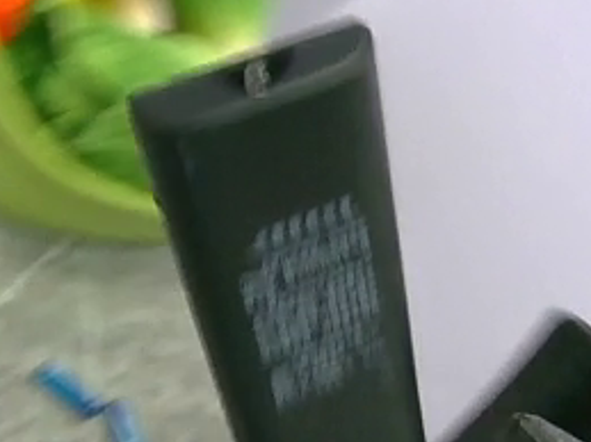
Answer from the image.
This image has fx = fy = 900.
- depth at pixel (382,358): 0.198m
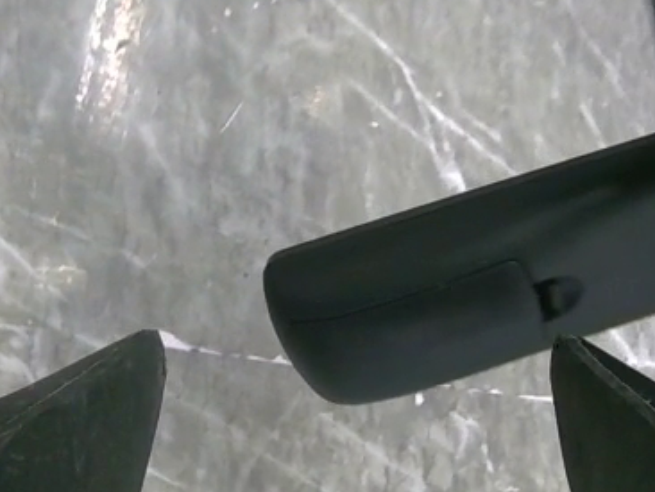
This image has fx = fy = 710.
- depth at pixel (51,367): 0.269m
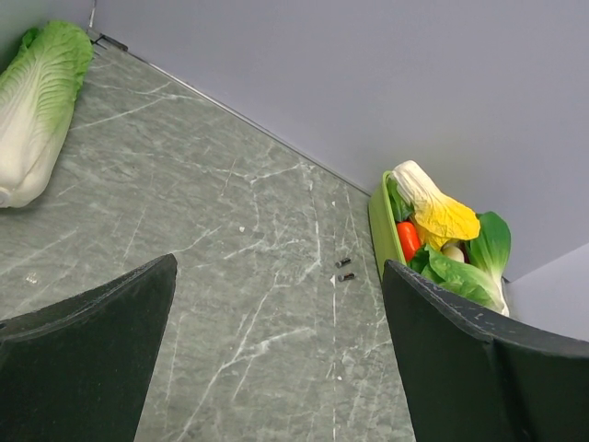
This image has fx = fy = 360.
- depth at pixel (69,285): 0.374m
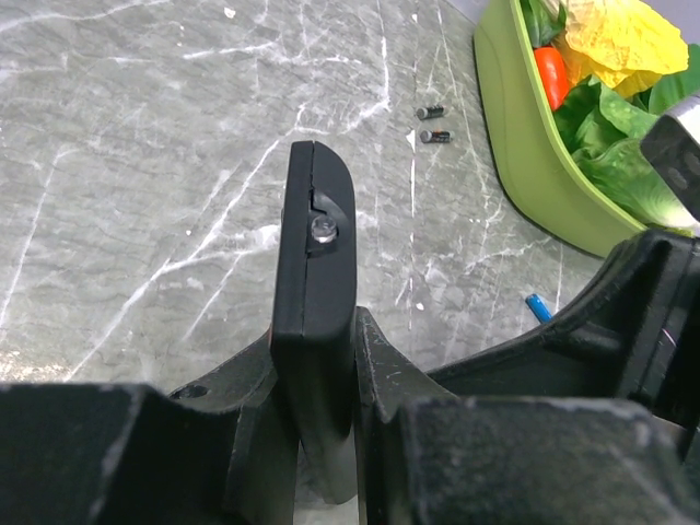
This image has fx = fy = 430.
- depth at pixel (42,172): 0.201m
